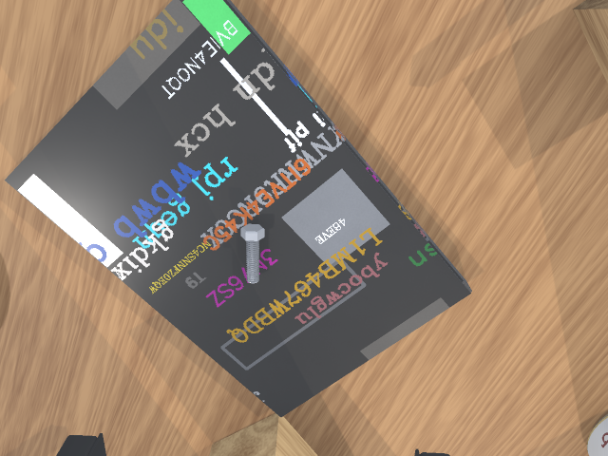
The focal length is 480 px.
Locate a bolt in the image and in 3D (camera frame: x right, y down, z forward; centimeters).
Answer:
(253, 250), at (-2.3, 1.0, 22.0)

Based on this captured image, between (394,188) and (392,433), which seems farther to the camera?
(392,433)

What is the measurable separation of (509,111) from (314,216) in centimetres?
9.7

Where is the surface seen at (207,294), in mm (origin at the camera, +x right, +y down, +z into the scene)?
(-48, 33, 239)

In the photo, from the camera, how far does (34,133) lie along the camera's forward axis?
218mm

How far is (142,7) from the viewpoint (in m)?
0.20

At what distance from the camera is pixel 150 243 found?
228mm

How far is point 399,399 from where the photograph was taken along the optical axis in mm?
279

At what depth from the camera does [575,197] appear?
22.7cm

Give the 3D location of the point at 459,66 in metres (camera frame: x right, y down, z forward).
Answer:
(0.066, -0.068, 0.204)

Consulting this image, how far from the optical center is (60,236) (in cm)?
23.9

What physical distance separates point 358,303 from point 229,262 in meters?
0.07

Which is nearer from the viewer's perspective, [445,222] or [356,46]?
[356,46]

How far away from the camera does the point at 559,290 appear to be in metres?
0.25

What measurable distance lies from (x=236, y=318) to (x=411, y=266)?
0.09 metres

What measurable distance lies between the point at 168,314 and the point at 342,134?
125mm

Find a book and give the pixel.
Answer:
(224, 167)

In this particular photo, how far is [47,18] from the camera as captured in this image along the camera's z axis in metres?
0.20

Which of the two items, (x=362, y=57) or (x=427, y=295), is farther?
(x=427, y=295)
